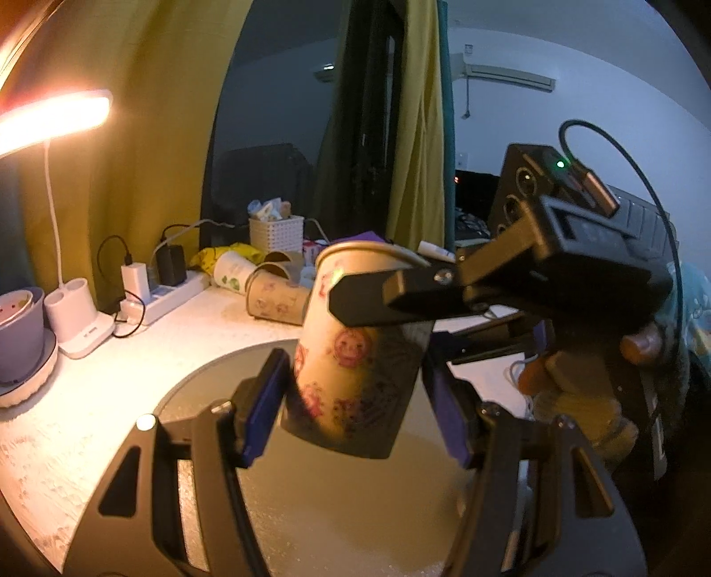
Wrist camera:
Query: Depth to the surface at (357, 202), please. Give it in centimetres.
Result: 118.7 cm
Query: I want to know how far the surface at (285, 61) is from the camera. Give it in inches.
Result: 32.7 in
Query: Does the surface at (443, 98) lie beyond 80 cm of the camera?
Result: yep
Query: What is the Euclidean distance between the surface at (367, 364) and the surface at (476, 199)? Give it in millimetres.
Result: 1939 mm
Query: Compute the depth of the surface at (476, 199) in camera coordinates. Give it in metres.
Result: 1.708 m
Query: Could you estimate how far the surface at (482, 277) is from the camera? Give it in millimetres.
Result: 70 mm
